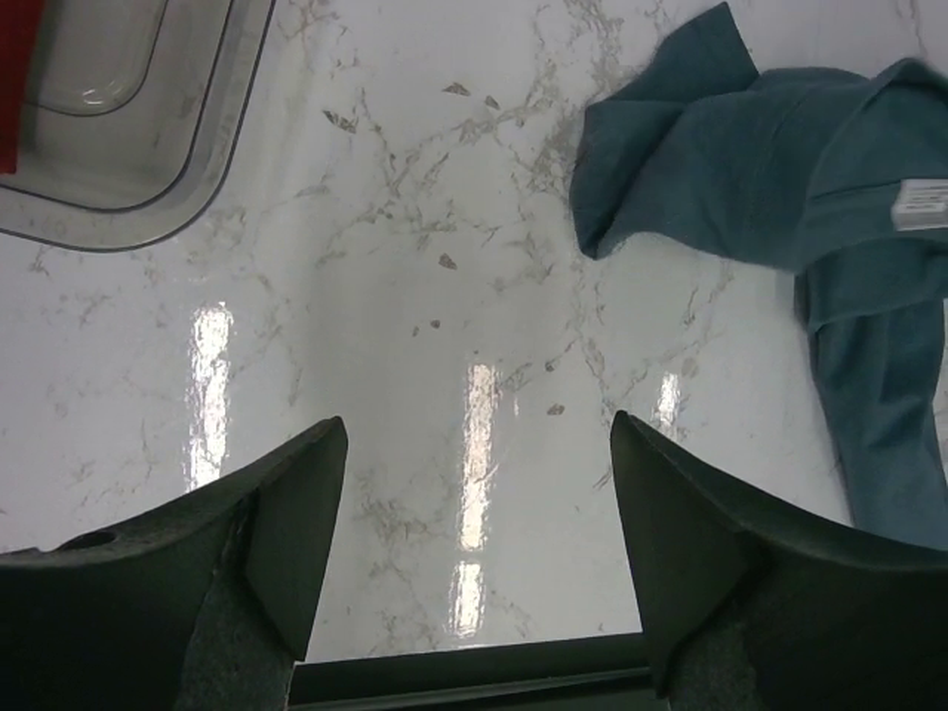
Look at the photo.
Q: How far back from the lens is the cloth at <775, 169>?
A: The estimated depth of the cloth at <775, 169> from the camera is 26.0cm.
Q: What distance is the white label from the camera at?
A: Relative to the camera, the white label sits at a depth of 29.8cm.
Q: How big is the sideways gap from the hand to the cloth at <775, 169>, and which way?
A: The left/right displacement of the cloth at <775, 169> relative to the tool tip is 13.4cm right.
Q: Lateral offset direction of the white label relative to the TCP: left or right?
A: Compared with the jaws, the white label is off to the right.
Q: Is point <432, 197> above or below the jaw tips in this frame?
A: In the frame, point <432, 197> is above the jaw tips.
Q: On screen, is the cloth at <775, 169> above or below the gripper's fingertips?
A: In the picture, the cloth at <775, 169> is above the gripper's fingertips.
